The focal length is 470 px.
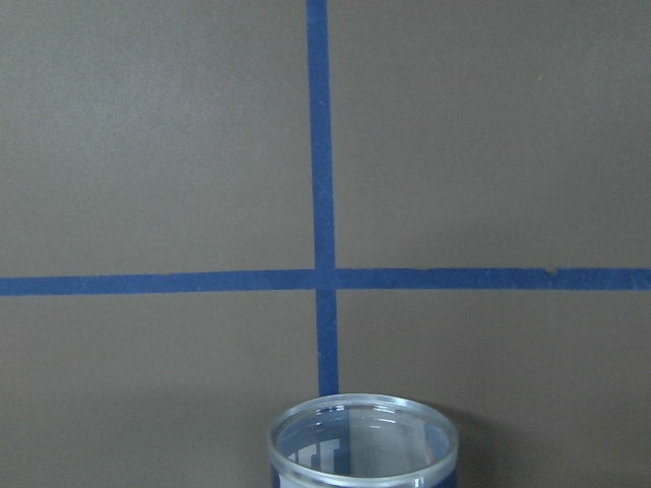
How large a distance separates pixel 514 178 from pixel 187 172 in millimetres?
155

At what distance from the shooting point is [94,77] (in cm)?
24.0

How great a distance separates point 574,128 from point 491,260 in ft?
0.222

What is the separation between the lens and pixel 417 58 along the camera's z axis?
215 mm

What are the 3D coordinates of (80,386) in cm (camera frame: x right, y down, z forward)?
(-13.1, 7.5, 25.2)

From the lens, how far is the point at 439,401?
223 mm

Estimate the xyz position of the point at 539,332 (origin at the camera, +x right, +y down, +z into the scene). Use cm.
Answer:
(9.7, 4.0, 21.4)

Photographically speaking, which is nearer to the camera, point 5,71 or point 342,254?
point 342,254

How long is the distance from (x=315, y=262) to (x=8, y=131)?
179mm

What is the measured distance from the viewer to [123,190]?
0.241 metres

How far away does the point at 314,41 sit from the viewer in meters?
0.222

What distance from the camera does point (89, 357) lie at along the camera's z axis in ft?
0.820

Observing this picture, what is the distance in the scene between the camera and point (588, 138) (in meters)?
0.206

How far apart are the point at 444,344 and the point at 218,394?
115 mm

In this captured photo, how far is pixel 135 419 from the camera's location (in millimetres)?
248

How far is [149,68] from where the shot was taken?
0.235 metres

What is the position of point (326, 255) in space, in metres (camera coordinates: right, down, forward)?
(0.000, 0.005, 0.227)

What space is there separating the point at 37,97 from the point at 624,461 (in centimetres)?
33.7

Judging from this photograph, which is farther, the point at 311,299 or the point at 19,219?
the point at 19,219

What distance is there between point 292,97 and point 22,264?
170 mm
